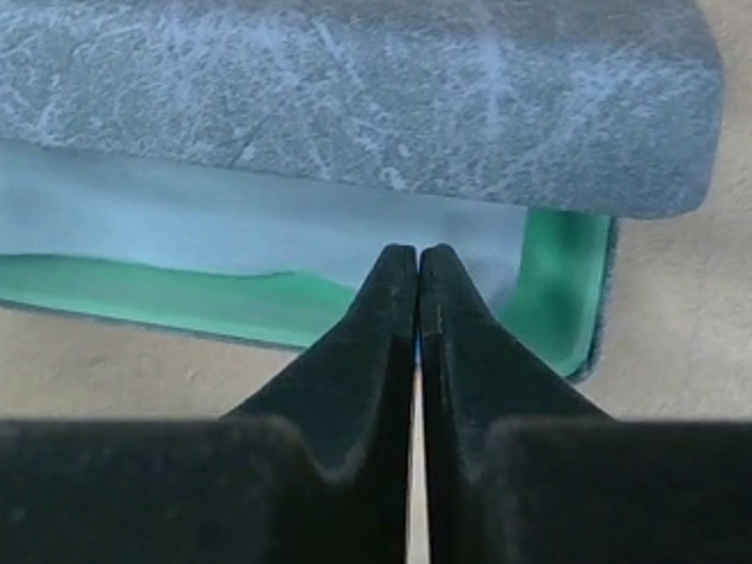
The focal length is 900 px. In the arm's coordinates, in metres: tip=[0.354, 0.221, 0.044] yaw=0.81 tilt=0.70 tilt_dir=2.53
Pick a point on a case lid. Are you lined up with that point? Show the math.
Case lid: pixel (464, 58)
Where the gripper would land if lowered vertically: (434, 227)
Offset right in the picture ~ 0.012 m
Offset up in the picture ~ 0.038 m
Picture right, in the arm's axes = (cos(yaw), sin(yaw)) = (cos(0.81), sin(0.81)) = (0.689, 0.724)
Picture up, in the arm's axes = (-sin(yaw), cos(yaw)) = (-0.724, 0.689)
Move = offset right * picture right + offset up * picture up = 0.012 * (0.689, 0.724) + 0.038 * (-0.724, 0.689) = (-0.019, 0.035) m
Target = tip + move = (0.354, 0.221) + (-0.019, 0.035) = (0.335, 0.256) m
Length of the move = sqrt((-0.019)**2 + 0.035**2) = 0.040 m
Lined up (within 0.02 m)? 0.040 >= 0.02, so no
